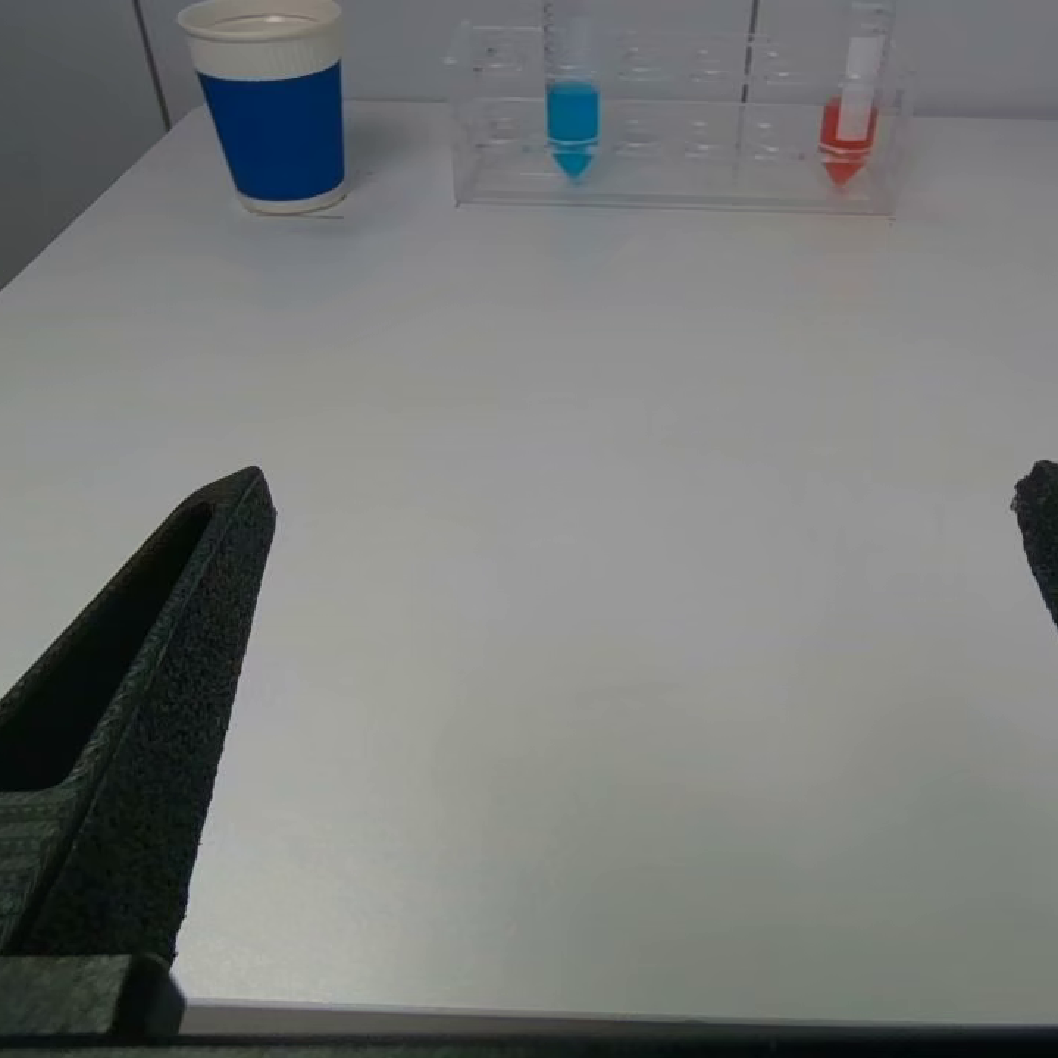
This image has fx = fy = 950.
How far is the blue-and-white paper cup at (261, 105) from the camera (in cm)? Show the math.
Real size ~ 6.4 cm
Edge pixels: (210, 107), (342, 104)
Size in the image = sqrt((342 - 210)**2 + (107 - 104)**2) = 132 px
Distance from the camera = focal length * real size / size in the image = 950 * 6.4 / 132 = 46.1 cm
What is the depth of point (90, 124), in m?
0.702
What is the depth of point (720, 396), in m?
0.381
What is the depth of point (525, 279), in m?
0.454
